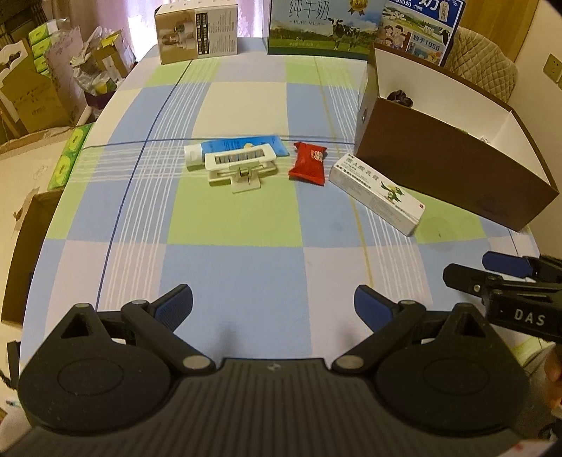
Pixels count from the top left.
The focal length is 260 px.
Q: Tell me the distance from the camera to the surface at (313, 163).
A) 32.3 centimeters B) 17.5 centimeters C) 59.5 centimeters D) 109.5 centimeters
A: A)
Q: Tell me the distance from the camera to the white plastic clip @ (241, 168).
A) 16.1 centimeters B) 29.7 centimeters
A: B)
Q: Tell me the distance from the camera to the surface at (195, 336).
A) 104.3 centimeters B) 226.9 centimeters C) 48.0 centimeters D) 22.1 centimeters
A: D)
Q: Tell me the distance from the camera to the long white medicine carton @ (377, 192).
A) 29.4 centimeters B) 56.7 centimeters C) 109.5 centimeters
A: A)
Q: Tell me the distance from the camera to the brown cardboard box @ (446, 169).
A) 47.5 centimeters B) 28.4 centimeters C) 79.3 centimeters D) 17.0 centimeters
A: B)
Q: Tell me the distance from the camera to the red snack packet @ (308, 163).
A) 21.1 centimeters B) 32.2 centimeters C) 75.2 centimeters D) 49.2 centimeters
A: B)
Q: How far off is the surface at (415, 207) from whoever took this picture?
A) 28.6 centimeters B) 13.6 centimeters
A: A)
Q: Give me the depth of the blue-and-white tube @ (237, 144).
A) 59.0 centimeters B) 34.3 centimeters
A: B)
